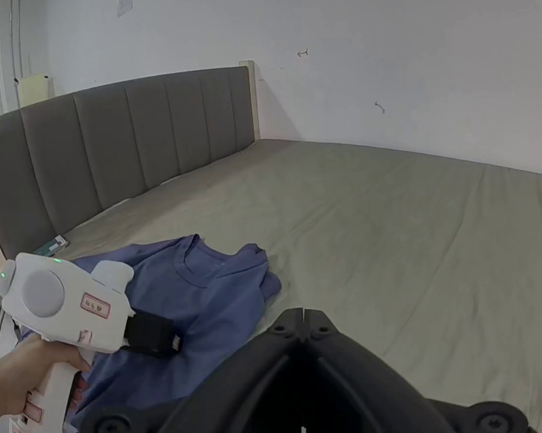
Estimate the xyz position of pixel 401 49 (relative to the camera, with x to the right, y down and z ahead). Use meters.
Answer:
(0.468, -0.611, 0.816)

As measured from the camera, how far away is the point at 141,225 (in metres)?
0.644

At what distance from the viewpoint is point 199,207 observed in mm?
690

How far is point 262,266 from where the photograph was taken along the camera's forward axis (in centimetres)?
45.2

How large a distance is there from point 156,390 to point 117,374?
0.063 metres

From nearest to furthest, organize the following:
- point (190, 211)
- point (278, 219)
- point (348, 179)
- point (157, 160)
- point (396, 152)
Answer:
point (278, 219) < point (190, 211) < point (348, 179) < point (157, 160) < point (396, 152)

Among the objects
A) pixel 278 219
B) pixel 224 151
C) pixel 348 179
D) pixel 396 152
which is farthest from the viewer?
pixel 224 151

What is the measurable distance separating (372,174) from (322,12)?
2.330 ft

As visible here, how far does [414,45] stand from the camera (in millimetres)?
782

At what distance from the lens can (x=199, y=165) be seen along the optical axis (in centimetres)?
103.1

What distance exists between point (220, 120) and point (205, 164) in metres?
0.190

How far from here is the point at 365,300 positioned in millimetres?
374

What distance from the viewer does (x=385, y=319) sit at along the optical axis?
337 millimetres

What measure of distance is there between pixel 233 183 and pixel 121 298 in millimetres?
594

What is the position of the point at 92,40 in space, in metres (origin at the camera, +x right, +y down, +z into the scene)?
(-1.601, -1.465, 1.767)

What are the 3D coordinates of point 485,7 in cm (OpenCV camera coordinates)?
(72.0, -71.3, 56.4)

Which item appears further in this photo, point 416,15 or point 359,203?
point 416,15

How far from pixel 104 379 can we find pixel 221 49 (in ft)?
4.578

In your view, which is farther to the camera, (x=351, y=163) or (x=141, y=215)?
(x=351, y=163)

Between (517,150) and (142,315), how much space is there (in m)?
1.191

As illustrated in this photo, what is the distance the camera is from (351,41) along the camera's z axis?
0.900 metres

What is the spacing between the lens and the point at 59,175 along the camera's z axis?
59.6cm

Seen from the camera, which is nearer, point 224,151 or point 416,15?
point 416,15
